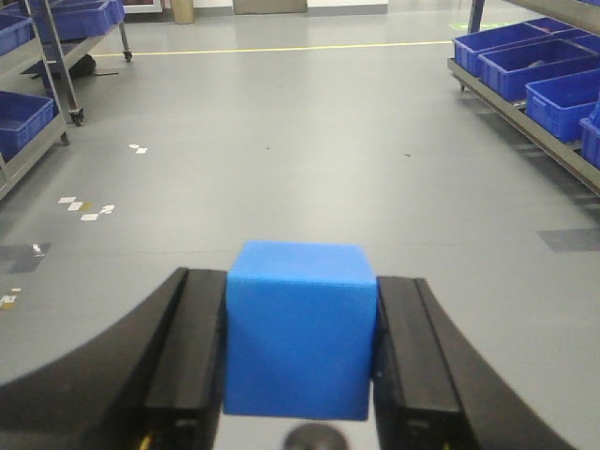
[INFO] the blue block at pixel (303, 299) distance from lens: 0.101 meters
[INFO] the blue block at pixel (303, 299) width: 0.032 meters
